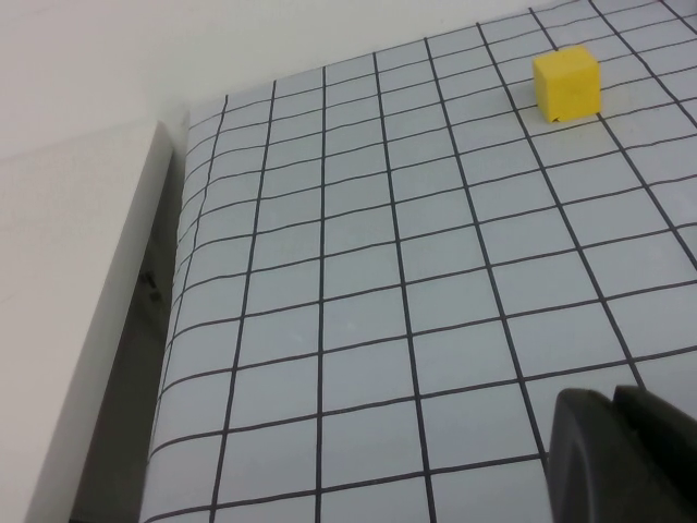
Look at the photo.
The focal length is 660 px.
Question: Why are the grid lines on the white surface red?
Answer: They aren't red; they're black.

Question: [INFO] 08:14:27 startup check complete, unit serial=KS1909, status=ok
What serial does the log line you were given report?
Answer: The serial is KS1909.

Question: Find the depth of the yellow cube at pixel (567, 83). I need it in centimeters.
Answer: 44.0 centimeters

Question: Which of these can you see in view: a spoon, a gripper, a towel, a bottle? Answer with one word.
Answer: Gripper

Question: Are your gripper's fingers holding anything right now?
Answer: No, the gripper isn't holding anything.

